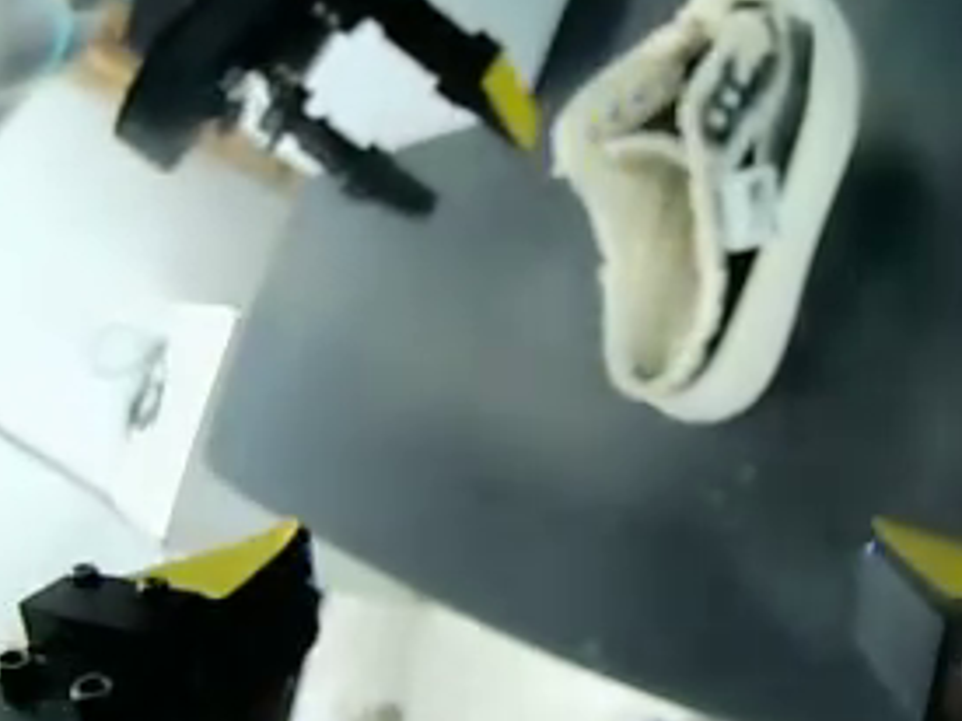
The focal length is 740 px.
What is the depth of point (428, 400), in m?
0.501
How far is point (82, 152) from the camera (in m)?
1.289
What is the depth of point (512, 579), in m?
0.386
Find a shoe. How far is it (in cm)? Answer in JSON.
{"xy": [715, 187], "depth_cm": 30.9}
